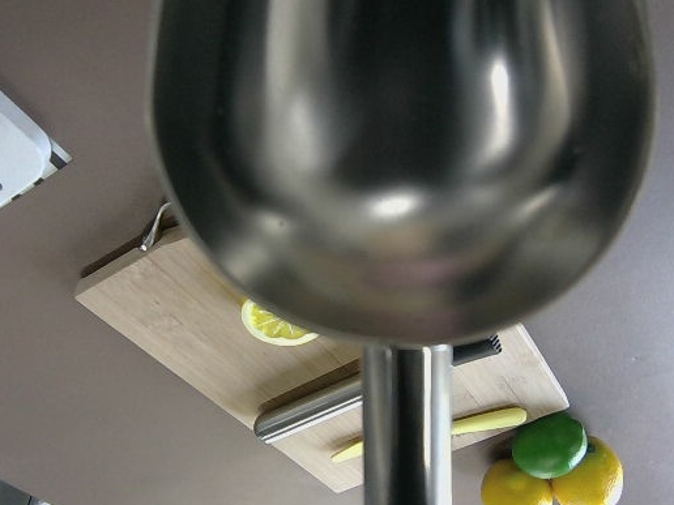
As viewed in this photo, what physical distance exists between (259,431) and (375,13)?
1.305ft

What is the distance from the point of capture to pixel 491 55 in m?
0.12

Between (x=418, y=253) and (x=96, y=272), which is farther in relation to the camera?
(x=96, y=272)

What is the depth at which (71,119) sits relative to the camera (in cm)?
33.9

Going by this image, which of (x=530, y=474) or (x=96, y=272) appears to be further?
(x=530, y=474)

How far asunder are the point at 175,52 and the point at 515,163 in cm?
7.0

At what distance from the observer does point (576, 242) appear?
0.12 metres

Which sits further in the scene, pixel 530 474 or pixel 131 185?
pixel 530 474

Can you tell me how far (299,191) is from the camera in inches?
4.80

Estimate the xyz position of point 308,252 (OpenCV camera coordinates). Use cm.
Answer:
(-0.6, 0.0, 11.9)

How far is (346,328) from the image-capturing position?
4.26 inches

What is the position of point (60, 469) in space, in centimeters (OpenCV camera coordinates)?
(-25.3, 19.9, 55.3)

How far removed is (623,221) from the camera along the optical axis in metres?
0.12

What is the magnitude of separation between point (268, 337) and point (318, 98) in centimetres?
29.4

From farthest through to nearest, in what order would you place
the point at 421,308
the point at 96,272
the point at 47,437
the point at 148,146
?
the point at 47,437, the point at 96,272, the point at 148,146, the point at 421,308

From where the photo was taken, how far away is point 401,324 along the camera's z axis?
0.352ft

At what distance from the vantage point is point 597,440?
53.8cm

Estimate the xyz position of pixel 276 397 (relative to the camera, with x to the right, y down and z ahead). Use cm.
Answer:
(-4.8, 11.5, 47.7)

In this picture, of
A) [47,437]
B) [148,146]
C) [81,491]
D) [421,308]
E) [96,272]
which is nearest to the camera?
[421,308]

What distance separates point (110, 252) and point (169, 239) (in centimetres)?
4.9

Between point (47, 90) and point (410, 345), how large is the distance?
29.8cm

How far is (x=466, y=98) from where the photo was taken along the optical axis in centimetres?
12.5
